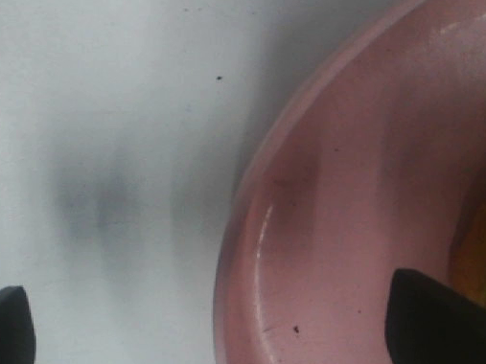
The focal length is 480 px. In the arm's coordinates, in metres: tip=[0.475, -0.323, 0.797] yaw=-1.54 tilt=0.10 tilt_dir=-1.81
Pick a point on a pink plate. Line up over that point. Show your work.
Pink plate: pixel (325, 264)
Spot straight below the gripper: (187, 242)
Gap right in the picture ≈ 0.046 m
Gap up in the picture ≈ -0.008 m
Picture right, in the arm's axes = (cos(yaw), sin(yaw)) = (cos(-1.54), sin(-1.54)) = (0.031, -1.000)
Picture up, in the arm's axes = (-sin(yaw), cos(yaw)) = (1.000, 0.031)
Move = gap right · picture right + gap up · picture up = 0.046 · (0.031, -1.000) + (-0.008) · (1.000, 0.031) = (-0.007, -0.046) m
Target = tip + move = (0.475, -0.323) + (-0.007, -0.046) = (0.468, -0.369) m
Length of the move = √((-0.007)² + (-0.046)²) = 0.047 m
Lined up already (within 0.02 m)? 0.047 ≥ 0.02, so no
